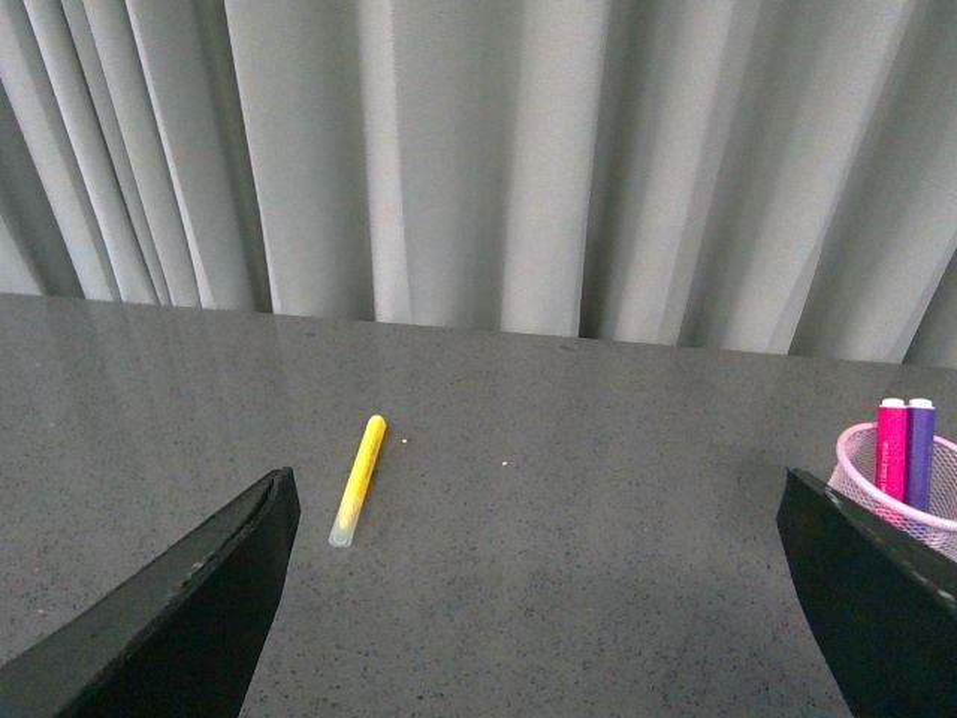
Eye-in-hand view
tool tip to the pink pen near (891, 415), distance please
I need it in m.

0.370 metres.

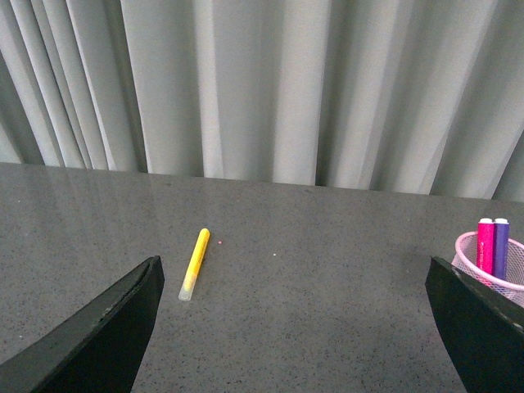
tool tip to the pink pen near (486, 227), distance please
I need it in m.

0.373 metres.

